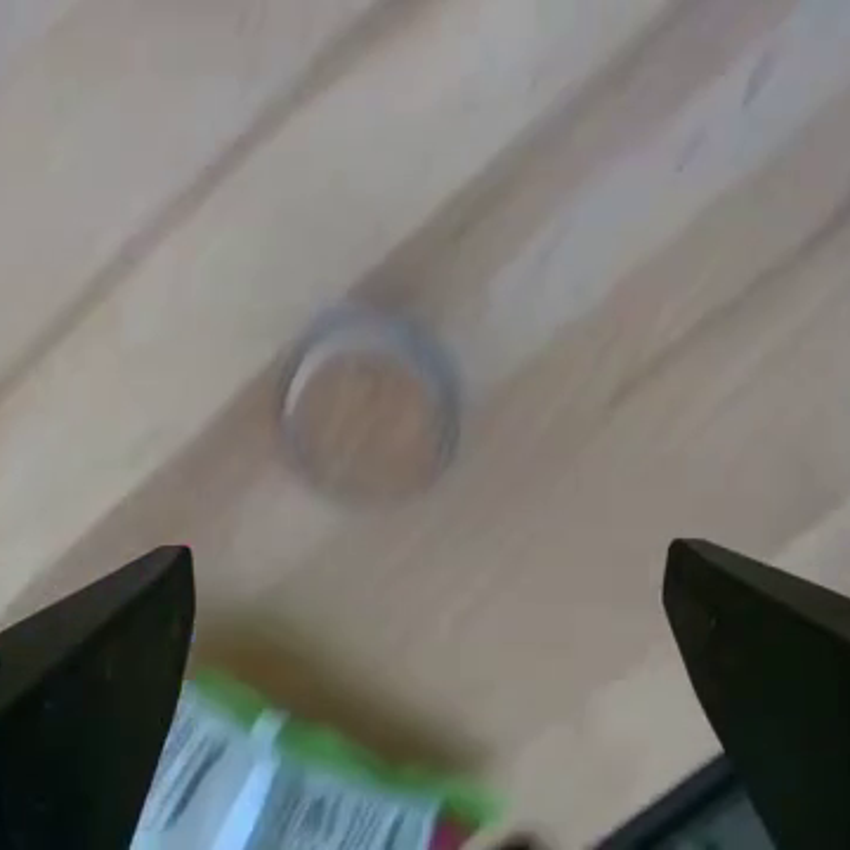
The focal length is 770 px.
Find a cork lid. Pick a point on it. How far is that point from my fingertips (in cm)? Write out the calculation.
Where the fingertips would meet: pixel (424, 566), depth ~ 11.0 cm
Cork lid: pixel (367, 435), depth ~ 21.0 cm
Forward = object depth - fingertip depth = 21.0 - 11.0 = 10.0 cm
Right of the fingertips ~ -0.6 cm
Down from the fingertips ~ -1.8 cm
Total distance = sqrt(forward**2 + right**2 + down**2) = sqrt(10.0**2 + (-0.6)**2 + (-1.8)**2) = 10.2 cm
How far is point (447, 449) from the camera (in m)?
0.21
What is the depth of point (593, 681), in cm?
22.9
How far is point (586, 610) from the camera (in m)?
0.22
